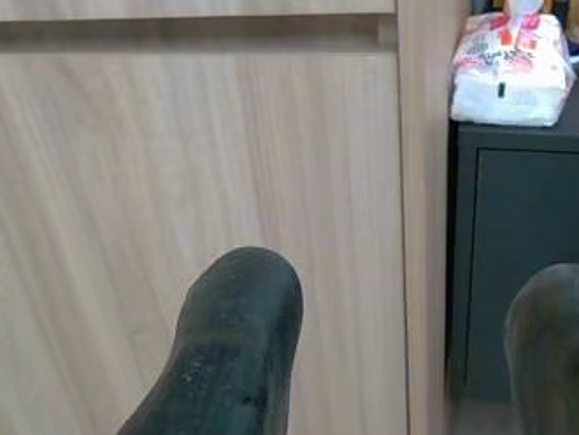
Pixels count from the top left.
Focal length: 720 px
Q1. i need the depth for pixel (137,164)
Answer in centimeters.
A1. The camera is 53.9 centimeters from pixel (137,164).

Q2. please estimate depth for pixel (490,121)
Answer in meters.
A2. Estimated at 0.629 meters.

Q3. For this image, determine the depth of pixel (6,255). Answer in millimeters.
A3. Depth: 635 millimeters.

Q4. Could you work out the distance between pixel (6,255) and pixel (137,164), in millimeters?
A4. About 178 millimeters, straight-line.

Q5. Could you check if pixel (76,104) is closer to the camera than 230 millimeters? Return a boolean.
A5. False

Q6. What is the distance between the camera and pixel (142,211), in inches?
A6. Somewhere near 22.2 inches.

